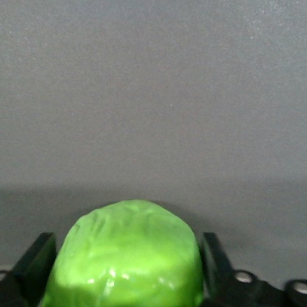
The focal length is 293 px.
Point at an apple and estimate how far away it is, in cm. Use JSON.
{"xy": [123, 262], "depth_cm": 11.2}
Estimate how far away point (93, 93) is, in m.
0.164
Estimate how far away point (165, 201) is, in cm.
16.9
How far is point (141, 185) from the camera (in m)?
0.168
